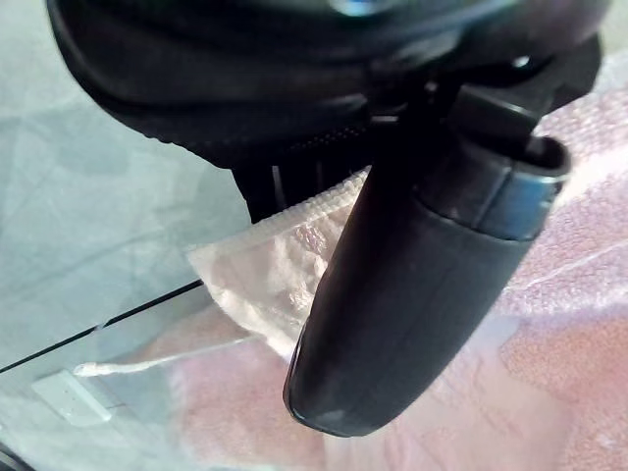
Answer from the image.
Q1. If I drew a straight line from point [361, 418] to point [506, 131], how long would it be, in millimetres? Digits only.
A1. 73

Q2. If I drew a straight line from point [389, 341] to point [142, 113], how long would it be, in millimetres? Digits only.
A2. 69

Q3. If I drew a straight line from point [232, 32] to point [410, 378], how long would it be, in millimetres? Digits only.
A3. 75

